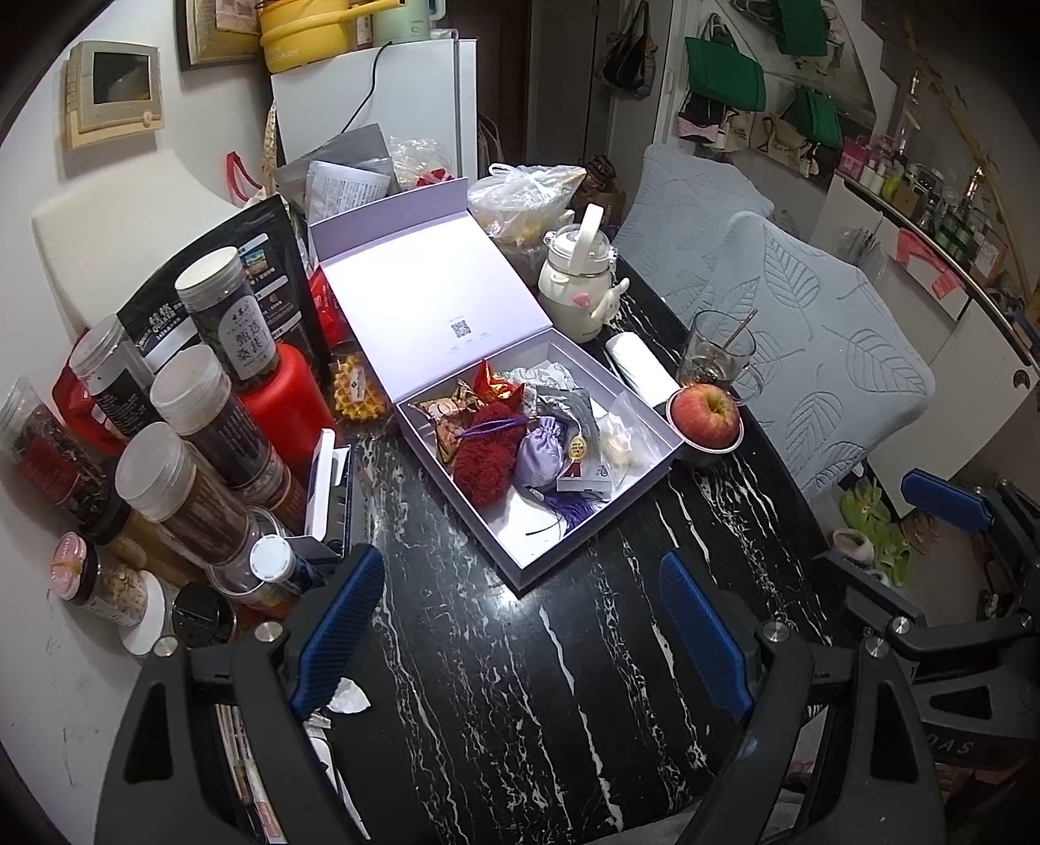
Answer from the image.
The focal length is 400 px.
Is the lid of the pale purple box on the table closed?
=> No, it is open.
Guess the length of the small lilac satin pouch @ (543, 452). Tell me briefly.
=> close to 7.8 cm
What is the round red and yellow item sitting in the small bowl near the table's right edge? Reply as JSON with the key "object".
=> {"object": "apple"}
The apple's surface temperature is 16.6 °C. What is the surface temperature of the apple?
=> The apple's surface temperature is 16.6 °C.
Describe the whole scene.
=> A black marble-patterned table in a cluttered room holds an open pale purple box filled with small pouches and packets. Clear jars and a red container crowd the left side, while a white kettle-like vessel, a glass mug and an apple in a bowl sit on the right. Chairs with light grey leaf-patterned covers stand beside the table, and blue-padded gripper jaws reach in from the bottom of the view.
